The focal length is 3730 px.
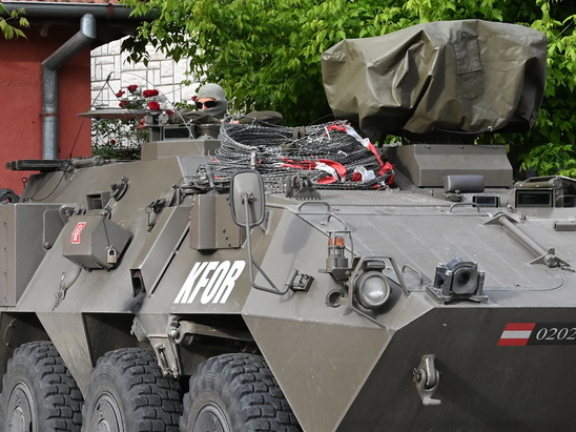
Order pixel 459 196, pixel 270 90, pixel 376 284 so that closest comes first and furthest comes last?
pixel 376 284, pixel 459 196, pixel 270 90

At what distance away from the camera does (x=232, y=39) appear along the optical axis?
28.6 metres

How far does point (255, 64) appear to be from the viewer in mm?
29295

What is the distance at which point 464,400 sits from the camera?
1746 cm

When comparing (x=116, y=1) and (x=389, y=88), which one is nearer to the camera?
(x=389, y=88)

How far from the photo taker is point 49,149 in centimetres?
3253

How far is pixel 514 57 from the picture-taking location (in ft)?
72.1

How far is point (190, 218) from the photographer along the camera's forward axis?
794 inches

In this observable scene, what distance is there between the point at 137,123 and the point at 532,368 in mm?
13491

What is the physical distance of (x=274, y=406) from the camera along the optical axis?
718 inches

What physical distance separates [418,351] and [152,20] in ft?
46.7

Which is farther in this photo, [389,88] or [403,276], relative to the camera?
[389,88]

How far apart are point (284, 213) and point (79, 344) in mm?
4109

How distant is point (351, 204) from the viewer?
19158 mm

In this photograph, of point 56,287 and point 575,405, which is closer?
point 575,405

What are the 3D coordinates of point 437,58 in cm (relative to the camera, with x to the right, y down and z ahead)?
(85, -90, 2134)

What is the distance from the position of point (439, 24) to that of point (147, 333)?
2709 millimetres

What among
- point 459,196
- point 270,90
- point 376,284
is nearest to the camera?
point 376,284

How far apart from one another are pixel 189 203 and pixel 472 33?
218 centimetres

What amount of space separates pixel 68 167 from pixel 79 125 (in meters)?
6.63

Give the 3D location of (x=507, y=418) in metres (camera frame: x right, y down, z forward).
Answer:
(1.04, 0.96, 17.72)

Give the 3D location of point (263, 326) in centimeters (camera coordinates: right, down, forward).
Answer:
(-12, 54, 1816)

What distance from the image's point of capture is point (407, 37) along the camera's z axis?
21703 mm
